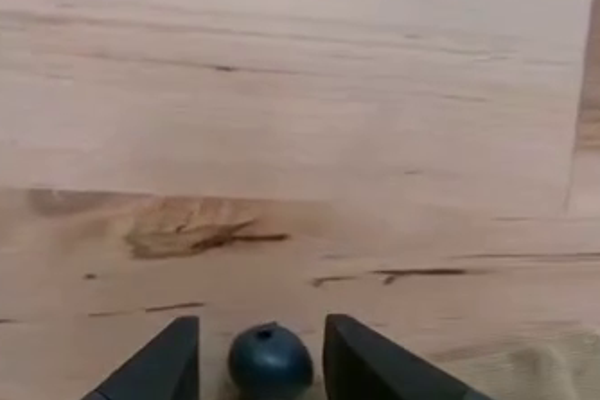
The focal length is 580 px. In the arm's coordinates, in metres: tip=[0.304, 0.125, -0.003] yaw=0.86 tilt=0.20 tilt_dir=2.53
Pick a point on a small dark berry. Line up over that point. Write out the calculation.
Small dark berry: at (268, 363)
Where the gripper would land: (271, 338)
Error right in the image ~ -0.001 m
Error up in the image ~ -0.003 m
Image right, in the arm's axes = (cos(yaw), sin(yaw)) = (cos(0.86), sin(0.86)) = (0.652, 0.758)
Image up, in the arm's axes = (-sin(yaw), cos(yaw)) = (-0.758, 0.652)
Move = error right * image right + error up * image up = -0.001 * (0.652, 0.758) + (-0.003) * (-0.758, 0.652) = (0.002, -0.003) m
Goal = tip + move = (0.304, 0.125) + (0.002, -0.003) = (0.306, 0.122) m
Distance to move = sqrt(0.002**2 + (-0.003)**2) = 0.004 m
Lined up before moving (within 0.02 m)? 0.004 < 0.02, so yes
